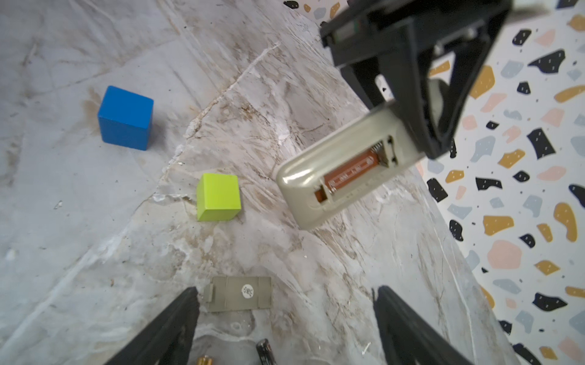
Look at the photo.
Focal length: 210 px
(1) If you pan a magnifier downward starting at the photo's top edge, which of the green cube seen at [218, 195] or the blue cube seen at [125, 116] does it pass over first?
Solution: The blue cube.
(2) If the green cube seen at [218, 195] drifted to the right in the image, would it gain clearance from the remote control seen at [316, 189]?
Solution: No.
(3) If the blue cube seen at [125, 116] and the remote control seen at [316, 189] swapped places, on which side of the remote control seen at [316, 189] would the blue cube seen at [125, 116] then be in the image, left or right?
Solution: Right.
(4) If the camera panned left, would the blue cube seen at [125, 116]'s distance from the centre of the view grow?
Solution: No.
